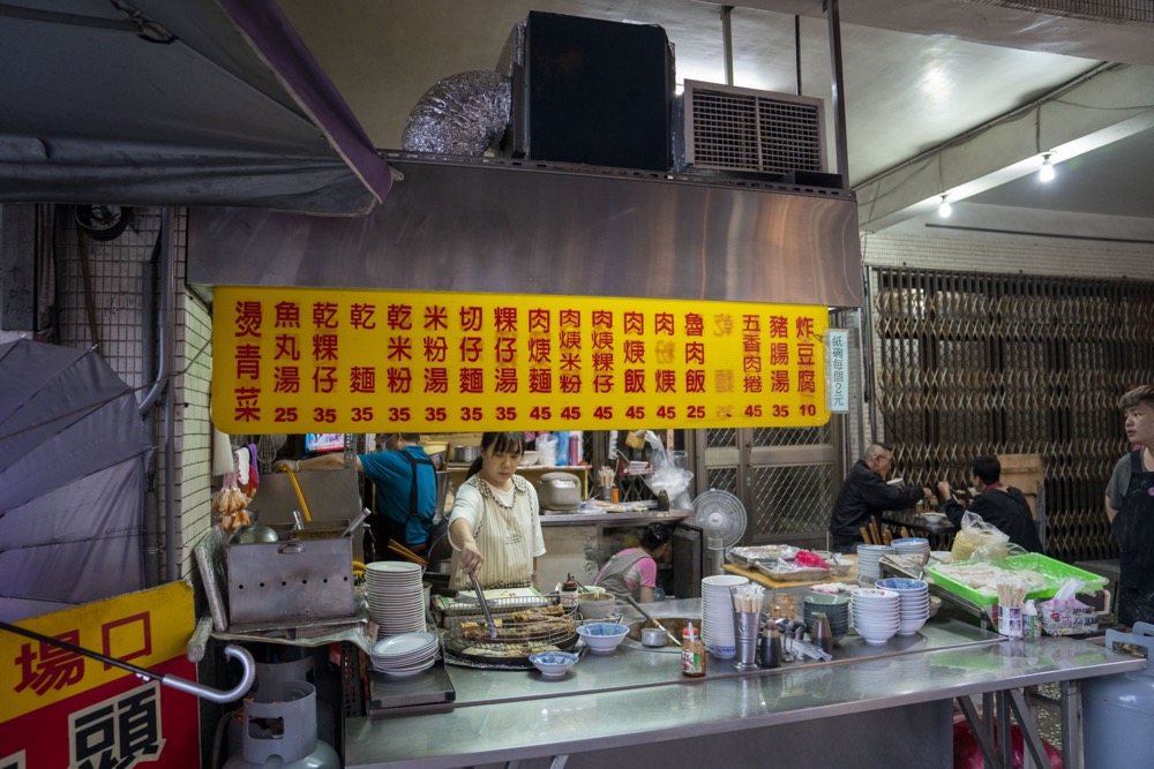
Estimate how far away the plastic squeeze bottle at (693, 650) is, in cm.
268.4
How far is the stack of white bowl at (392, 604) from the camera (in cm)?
285.9
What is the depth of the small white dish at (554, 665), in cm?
267.0
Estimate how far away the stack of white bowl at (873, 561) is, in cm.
377.0
